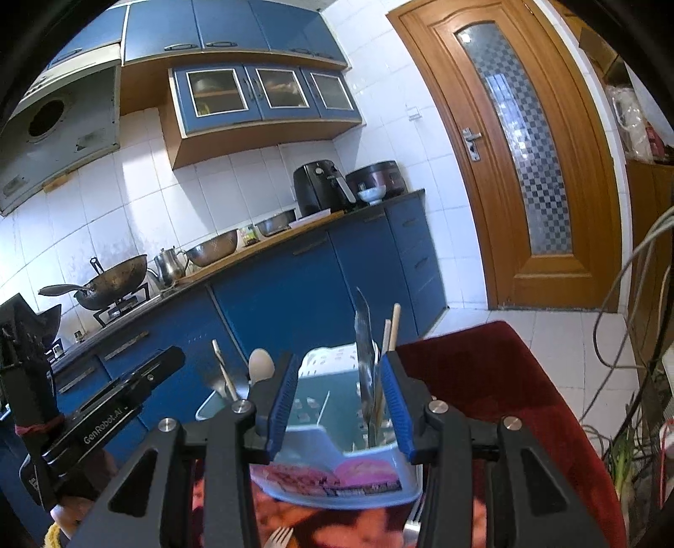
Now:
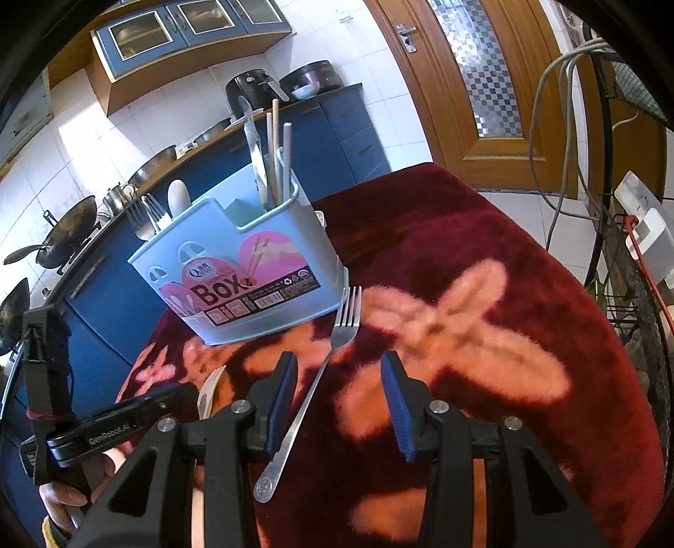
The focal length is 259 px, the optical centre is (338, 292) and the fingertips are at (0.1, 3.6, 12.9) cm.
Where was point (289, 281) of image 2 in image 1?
[376, 486]
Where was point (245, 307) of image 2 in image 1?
[324, 492]
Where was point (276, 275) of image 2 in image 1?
[365, 482]
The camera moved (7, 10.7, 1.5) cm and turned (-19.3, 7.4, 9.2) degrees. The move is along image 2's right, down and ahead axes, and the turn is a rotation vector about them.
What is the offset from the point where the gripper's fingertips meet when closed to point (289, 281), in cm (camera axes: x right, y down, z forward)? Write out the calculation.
Same point in image 1: (376, 486)
Lens distortion: too large to triangulate
Depth by eye ~ 21.7 cm
Right of the camera = (x - centre x) * depth / focal length = (289 - 338) * 21.7 / 259 = -4.1 cm
Down from the camera = (y - centre y) * depth / focal length = (281 - 292) * 21.7 / 259 = -0.9 cm
From the fingertips = (right, down, depth) - fingertips = (-4.1, -0.9, 21.7) - (0.1, 3.6, 12.9) = (-4.2, -4.5, 8.8) cm
Would the fingertips close on that exact spot? no
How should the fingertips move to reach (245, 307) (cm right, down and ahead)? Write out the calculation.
Same point in image 1: (324, 492)
Lens distortion: too large to triangulate
Depth by eye ~ 23.2 cm
Right of the camera ~ -8.7 cm
Down from the camera ~ 1.4 cm
From the fingertips = (right, down, depth) - fingertips = (-8.7, 1.4, 23.2) - (0.1, 3.6, 12.9) = (-8.8, -2.2, 10.3) cm
Would the fingertips close on that exact spot? no
